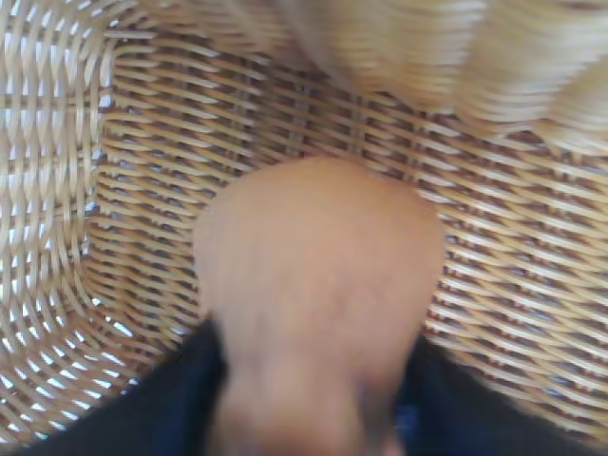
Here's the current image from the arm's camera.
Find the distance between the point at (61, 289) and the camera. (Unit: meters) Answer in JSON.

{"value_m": 0.200}

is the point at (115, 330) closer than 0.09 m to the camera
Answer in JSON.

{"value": false}

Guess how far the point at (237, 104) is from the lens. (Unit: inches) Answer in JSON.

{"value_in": 6.7}

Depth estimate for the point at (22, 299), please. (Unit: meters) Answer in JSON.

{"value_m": 0.189}

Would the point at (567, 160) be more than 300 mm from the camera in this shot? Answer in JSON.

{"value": false}

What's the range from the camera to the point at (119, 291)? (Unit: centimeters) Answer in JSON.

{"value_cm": 19.8}

